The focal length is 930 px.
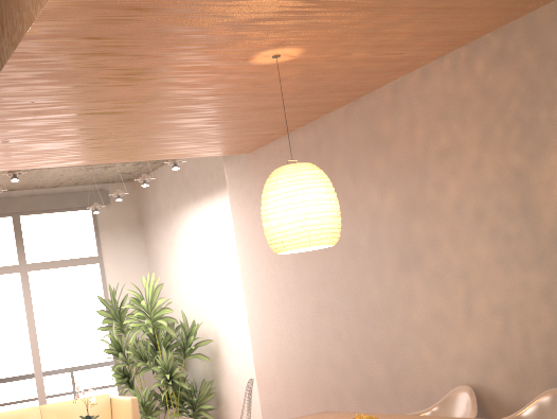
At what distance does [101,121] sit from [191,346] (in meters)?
5.03

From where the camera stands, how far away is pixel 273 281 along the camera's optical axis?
300 inches

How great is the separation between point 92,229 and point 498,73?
7.37 m

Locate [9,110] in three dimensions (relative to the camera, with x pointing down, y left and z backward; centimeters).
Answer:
(-55, 151, -519)

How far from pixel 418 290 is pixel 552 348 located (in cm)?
112

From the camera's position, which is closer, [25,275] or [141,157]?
[141,157]

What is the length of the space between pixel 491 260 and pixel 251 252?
114 inches

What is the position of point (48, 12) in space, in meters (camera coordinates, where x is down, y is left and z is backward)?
(-0.79, 0.93, -3.79)

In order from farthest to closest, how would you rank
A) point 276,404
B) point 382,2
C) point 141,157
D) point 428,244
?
point 276,404
point 141,157
point 428,244
point 382,2

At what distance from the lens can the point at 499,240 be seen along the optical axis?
535cm

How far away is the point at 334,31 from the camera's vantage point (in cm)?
477

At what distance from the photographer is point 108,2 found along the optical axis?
3.81m

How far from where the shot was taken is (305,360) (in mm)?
7289

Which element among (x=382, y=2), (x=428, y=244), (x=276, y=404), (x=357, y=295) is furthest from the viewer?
(x=276, y=404)

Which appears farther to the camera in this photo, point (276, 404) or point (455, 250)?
point (276, 404)

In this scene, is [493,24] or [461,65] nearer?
[493,24]

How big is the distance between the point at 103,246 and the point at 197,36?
7.59m

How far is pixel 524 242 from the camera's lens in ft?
17.0

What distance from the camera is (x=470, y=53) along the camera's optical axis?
17.9 feet

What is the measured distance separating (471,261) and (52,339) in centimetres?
695

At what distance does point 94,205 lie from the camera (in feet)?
35.6

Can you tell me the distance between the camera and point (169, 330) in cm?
1011

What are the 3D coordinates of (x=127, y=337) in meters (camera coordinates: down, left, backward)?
(1.54, 1.82, -11.11)
